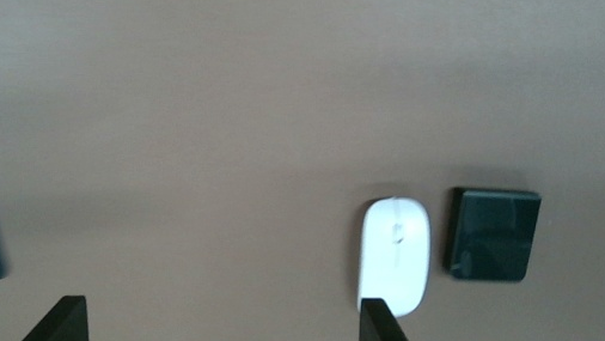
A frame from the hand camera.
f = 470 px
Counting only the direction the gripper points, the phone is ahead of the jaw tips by 23.9cm.
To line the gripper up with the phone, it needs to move 22.3cm right.
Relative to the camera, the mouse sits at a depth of 39.1cm.
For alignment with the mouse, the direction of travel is right.
